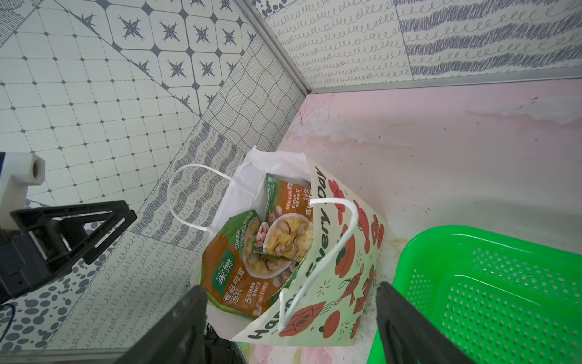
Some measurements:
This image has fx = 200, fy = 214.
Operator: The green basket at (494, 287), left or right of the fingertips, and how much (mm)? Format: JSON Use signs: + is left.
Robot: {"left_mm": -276}
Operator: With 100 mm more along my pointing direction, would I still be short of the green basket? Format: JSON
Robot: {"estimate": true}
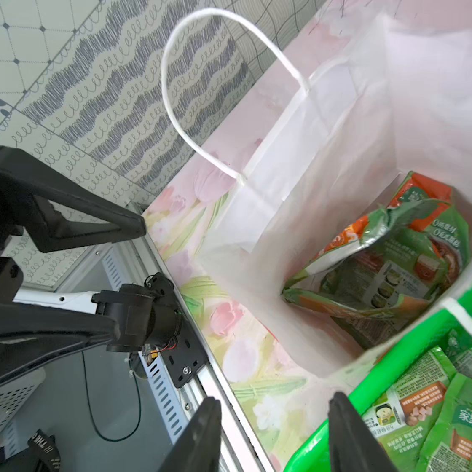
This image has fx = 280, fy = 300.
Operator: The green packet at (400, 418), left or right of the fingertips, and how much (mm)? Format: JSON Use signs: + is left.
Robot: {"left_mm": -127}
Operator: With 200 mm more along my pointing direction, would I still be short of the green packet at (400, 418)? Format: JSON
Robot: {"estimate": false}
